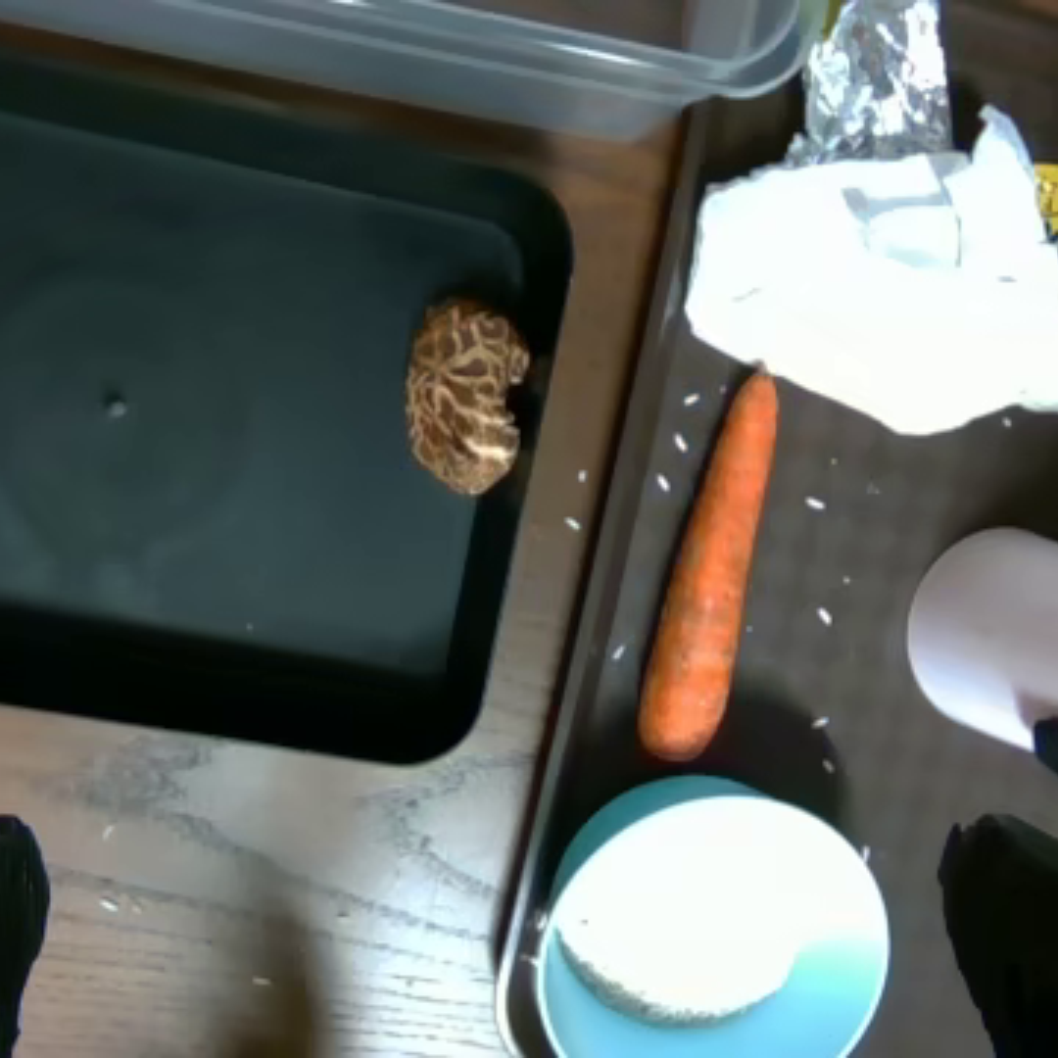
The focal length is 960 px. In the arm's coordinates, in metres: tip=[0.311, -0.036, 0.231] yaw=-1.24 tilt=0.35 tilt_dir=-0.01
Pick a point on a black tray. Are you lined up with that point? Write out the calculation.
Black tray: at (1, 295)
Where the gripper would land: (413, 542)
Offset right in the picture ≈ -0.132 m
Offset up in the picture ≈ 0.081 m
Picture right, in the arm's axes = (cos(yaw), sin(yaw)) = (cos(-1.24), sin(-1.24)) = (0.325, -0.946)
Picture up, in the arm's axes = (-sin(yaw), cos(yaw)) = (0.946, 0.325)
Move = offset right × picture right + offset up × picture up = -0.132 × (0.325, -0.946) + 0.081 × (0.946, 0.325) = (0.034, 0.151) m
Goal = tip + move = (0.311, -0.036) + (0.034, 0.151) = (0.345, 0.115) m
Distance to move = √(0.034² + 0.151²) = 0.155 m
Lined up (within 0.02 m)? 0.155 ≥ 0.02, so no
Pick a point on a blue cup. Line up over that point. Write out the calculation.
Blue cup: at (809, 1018)
Where the gripper would land: (413, 542)
Offset right in the picture ≈ 0.139 m
Offset up in the picture ≈ -0.169 m
Picture right, in the arm's axes = (cos(yaw), sin(yaw)) = (cos(-1.24), sin(-1.24)) = (0.325, -0.946)
Picture up, in the arm's axes = (-sin(yaw), cos(yaw)) = (0.946, 0.325)
Move = offset right × picture right + offset up × picture up = 0.139 × (0.325, -0.946) + (-0.169) × (0.946, 0.325) = (-0.115, -0.186) m
Goal = tip + move = (0.311, -0.036) + (-0.115, -0.186) = (0.196, -0.222) m
Distance to move = √((-0.115)² + (-0.186)²) = 0.219 m
Lined up to begin with (within 0.02 m)? 0.219 ≥ 0.02, so no
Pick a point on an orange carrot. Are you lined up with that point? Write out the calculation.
Orange carrot: at (700, 627)
Where the gripper would land: (413, 542)
Offset right in the picture ≈ 0.095 m
Offset up in the picture ≈ -0.026 m
Picture right, in the arm's axes = (cos(yaw), sin(yaw)) = (cos(-1.24), sin(-1.24)) = (0.325, -0.946)
Picture up, in the arm's axes = (-sin(yaw), cos(yaw)) = (0.946, 0.325)
Move = offset right × picture right + offset up × picture up = 0.095 × (0.325, -0.946) + (-0.026) × (0.946, 0.325) = (0.006, -0.098) m
Goal = tip + move = (0.311, -0.036) + (0.006, -0.098) = (0.317, -0.134) m
Distance to move = √(0.006² + (-0.098)²) = 0.098 m
Lined up (within 0.02 m)? 0.098 ≥ 0.02, so no
